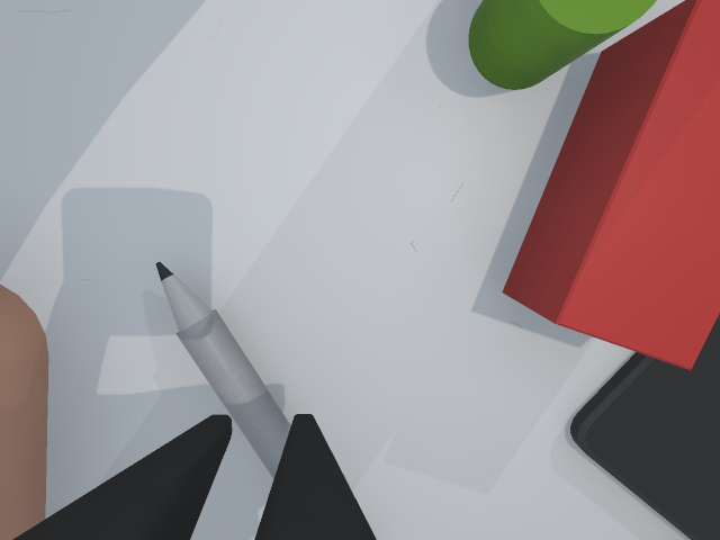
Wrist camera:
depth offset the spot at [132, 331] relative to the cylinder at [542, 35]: 0.049 m
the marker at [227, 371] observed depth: 0.135 m
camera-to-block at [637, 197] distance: 0.102 m
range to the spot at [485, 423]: 0.155 m
